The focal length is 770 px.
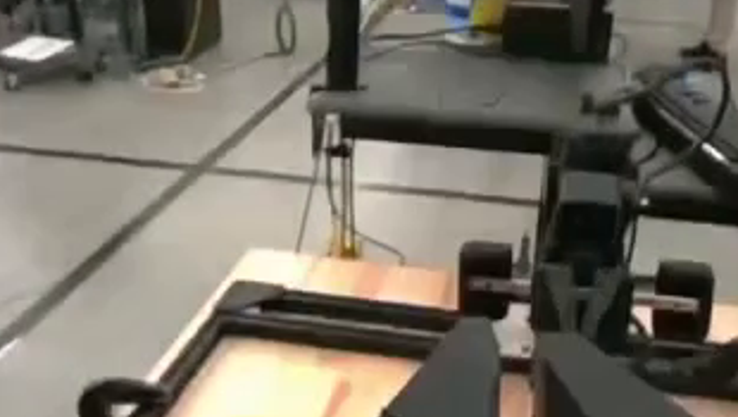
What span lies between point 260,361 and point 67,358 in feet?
5.55

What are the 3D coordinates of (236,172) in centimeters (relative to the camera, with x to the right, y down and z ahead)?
(-55.6, -15.2, 340.3)

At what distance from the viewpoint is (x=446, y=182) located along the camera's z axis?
3070mm

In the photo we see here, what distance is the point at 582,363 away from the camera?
0.09m

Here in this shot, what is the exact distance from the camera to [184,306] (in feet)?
8.27

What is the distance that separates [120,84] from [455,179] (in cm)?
217.8

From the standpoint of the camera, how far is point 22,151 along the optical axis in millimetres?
3616

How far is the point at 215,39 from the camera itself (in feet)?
16.28

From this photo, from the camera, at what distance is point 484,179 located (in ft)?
10.13

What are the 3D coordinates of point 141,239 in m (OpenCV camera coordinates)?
(-0.815, 0.114, 2.902)

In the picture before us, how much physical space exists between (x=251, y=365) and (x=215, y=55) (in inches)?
168.79

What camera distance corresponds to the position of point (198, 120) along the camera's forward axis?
12.762 ft

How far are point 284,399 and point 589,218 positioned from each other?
0.36 m

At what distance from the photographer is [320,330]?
0.85 m

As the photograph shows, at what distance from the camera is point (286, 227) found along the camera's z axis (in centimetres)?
295.5

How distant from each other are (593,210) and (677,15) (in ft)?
13.88

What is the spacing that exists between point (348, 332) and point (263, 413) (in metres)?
0.14

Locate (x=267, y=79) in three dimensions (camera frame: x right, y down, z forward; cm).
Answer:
(-55.5, -72.4, 445.0)
